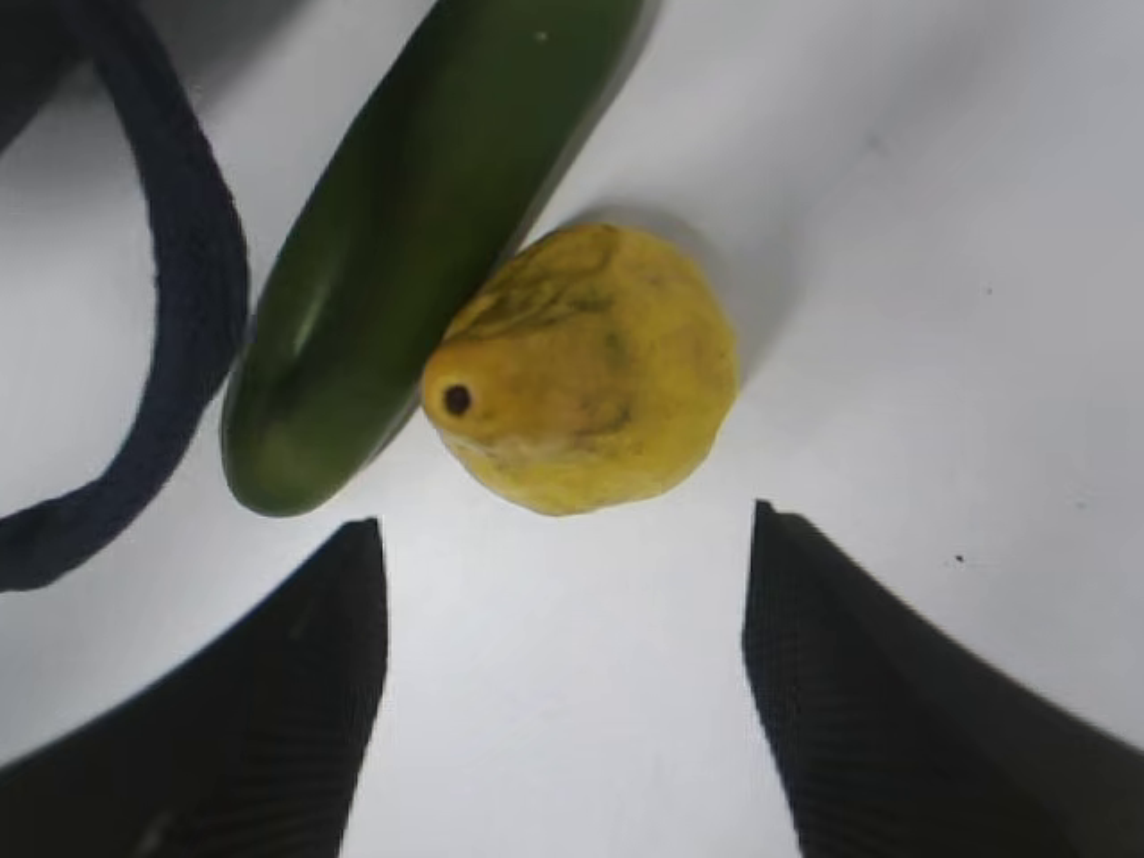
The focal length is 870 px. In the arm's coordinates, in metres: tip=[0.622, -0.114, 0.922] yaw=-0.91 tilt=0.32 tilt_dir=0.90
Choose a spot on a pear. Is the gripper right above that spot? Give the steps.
Pear: at (592, 365)
Spot straight below the gripper: (585, 480)
Error right in the picture ≈ 0.002 m
Error up in the picture ≈ 0.025 m
Picture right, in the arm's axes = (cos(yaw), sin(yaw)) = (cos(-0.91), sin(-0.91)) = (0.614, -0.790)
Picture up, in the arm's axes = (-sin(yaw), cos(yaw)) = (0.790, 0.614)
Move = error right * picture right + error up * picture up = 0.002 * (0.614, -0.790) + 0.025 * (0.790, 0.614) = (0.021, 0.014) m
New position = tip + move = (0.622, -0.114) + (0.021, 0.014) = (0.643, -0.100) m
Length of the move = sqrt(0.021^2 + 0.014^2) = 0.025 m
Lined up (within 0.02 m)? 0.025 >= 0.02, so no
